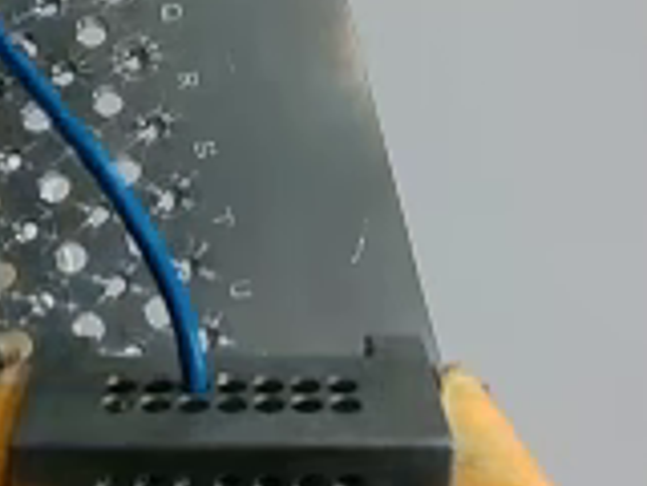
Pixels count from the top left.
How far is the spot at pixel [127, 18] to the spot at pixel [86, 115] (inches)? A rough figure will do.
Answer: 1 inch
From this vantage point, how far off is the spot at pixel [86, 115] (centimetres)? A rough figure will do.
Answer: 33 centimetres
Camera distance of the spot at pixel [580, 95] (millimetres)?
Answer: 354 millimetres
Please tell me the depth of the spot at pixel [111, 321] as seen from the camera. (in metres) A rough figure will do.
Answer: 0.32 metres
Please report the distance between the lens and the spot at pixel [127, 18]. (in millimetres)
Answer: 334 millimetres
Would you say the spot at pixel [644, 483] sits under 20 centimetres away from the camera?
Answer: no
